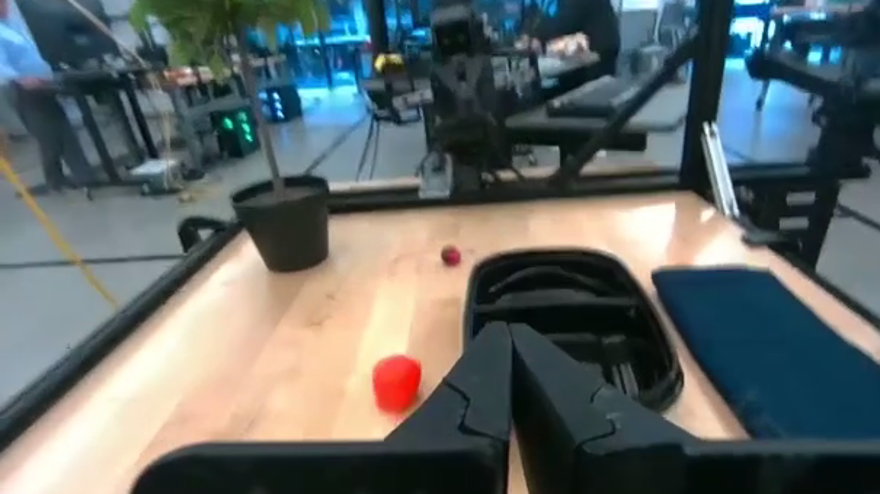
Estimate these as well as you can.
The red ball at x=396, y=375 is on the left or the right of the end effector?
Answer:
It's left for the red ball at x=396, y=375.
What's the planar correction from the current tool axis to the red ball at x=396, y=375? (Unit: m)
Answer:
It's 0.067 m to the left and 0.149 m down in the gripper's frame.
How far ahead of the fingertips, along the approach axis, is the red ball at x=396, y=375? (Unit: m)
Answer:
About 0.216 m.
